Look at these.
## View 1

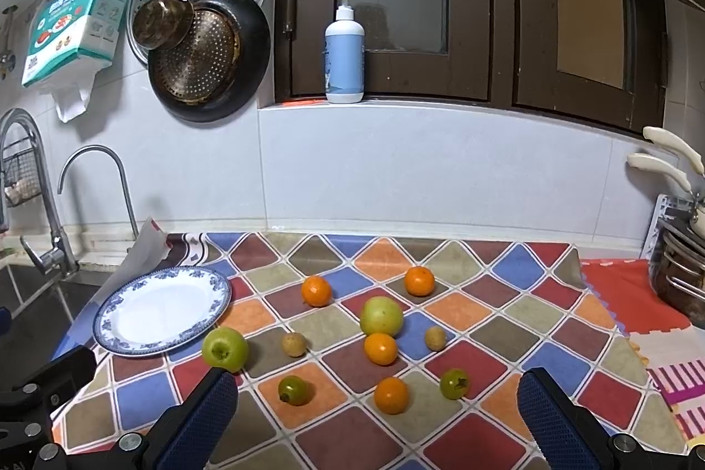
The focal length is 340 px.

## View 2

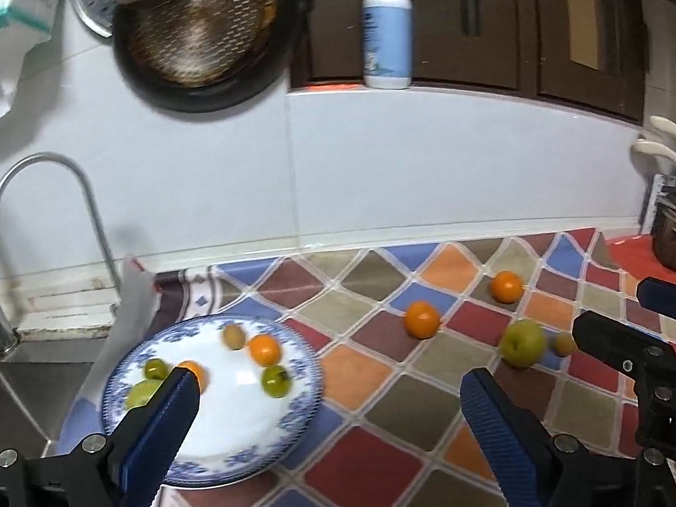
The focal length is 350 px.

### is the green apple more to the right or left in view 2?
right

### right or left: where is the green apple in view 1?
left

